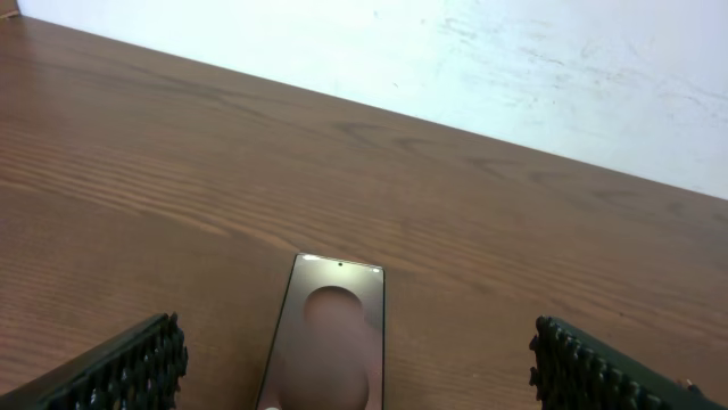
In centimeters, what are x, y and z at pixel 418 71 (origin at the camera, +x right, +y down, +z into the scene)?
(7.9, -20.8, 57.1)

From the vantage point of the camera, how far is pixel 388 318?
0.293 meters

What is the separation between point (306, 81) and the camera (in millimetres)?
591

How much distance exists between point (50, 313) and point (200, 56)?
466 mm

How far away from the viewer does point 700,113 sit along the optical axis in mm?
580

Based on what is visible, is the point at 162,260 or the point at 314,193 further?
the point at 314,193

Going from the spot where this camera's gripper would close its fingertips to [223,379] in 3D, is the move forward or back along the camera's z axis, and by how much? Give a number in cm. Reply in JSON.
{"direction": "forward", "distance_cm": 13.2}

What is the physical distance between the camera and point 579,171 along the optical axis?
60.7 cm

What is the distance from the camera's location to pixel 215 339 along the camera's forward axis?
0.245m

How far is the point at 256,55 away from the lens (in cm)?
57.3

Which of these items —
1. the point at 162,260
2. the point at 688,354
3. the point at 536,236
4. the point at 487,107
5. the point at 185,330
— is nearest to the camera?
the point at 185,330

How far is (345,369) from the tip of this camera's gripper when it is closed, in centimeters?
17.5

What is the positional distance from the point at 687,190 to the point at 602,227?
1.068 ft

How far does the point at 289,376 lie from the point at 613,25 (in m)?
0.610

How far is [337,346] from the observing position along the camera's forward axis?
26.3 centimetres

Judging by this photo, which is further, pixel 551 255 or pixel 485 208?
pixel 485 208

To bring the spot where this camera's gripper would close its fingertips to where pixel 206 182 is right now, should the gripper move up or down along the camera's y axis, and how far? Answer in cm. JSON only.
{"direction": "up", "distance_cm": 5.6}

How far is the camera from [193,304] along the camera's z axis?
10.28 inches

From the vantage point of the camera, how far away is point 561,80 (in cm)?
56.5

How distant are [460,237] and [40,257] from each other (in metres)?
0.357

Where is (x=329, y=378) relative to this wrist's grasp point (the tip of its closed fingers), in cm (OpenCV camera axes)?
(-2.4, 8.1, 14.9)

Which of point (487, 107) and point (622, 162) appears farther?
point (622, 162)

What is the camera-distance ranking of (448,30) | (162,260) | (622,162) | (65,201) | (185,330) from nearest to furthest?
(185,330) → (162,260) → (65,201) → (448,30) → (622,162)

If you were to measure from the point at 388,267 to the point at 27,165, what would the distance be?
0.333 m

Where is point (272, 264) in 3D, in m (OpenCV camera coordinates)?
(-0.078, 0.049, 0.306)

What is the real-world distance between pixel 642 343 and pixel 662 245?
215mm

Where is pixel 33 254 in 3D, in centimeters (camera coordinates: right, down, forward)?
(-23.8, 3.5, 26.0)
